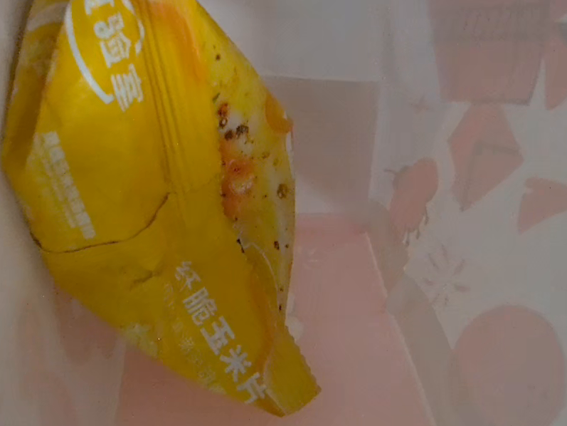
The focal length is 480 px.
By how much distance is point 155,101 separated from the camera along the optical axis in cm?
14.3

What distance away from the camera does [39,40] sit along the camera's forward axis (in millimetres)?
132

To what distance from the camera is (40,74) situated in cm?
13.2

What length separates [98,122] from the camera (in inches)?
5.27

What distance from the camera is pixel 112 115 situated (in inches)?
5.35
